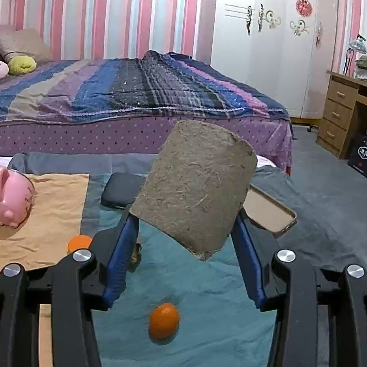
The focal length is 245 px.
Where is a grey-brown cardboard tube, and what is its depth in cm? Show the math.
Position in the image: (195, 191)
Endpoints: (171, 237), (227, 130)
Size in pixels = √((227 − 171)² + (237 − 130)²) = 121 px
Physical size ≈ 5.3 cm
Depth = focal length × physical size ÷ size in pixels = 245 × 5.3 ÷ 121 = 10.7 cm
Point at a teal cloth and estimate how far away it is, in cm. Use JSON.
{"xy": [207, 353], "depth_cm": 18.0}
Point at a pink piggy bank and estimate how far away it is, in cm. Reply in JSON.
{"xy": [9, 199], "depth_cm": 28.7}
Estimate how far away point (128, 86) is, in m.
1.113
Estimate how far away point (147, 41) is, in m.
2.593
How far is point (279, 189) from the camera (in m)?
0.454
